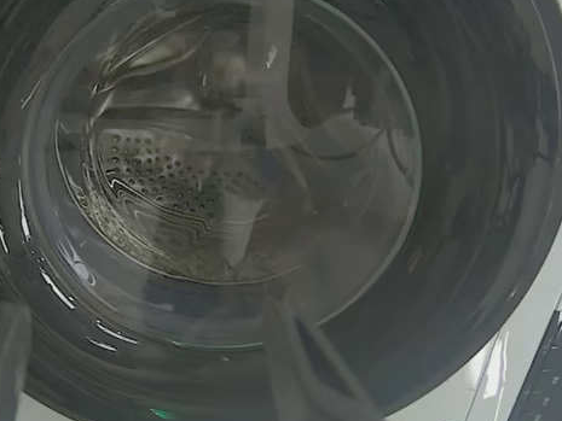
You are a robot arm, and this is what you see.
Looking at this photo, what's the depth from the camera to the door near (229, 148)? 50.5 cm
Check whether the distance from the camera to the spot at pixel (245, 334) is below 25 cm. No
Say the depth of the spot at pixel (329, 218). 51.3 cm
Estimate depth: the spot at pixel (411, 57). 43.3 cm
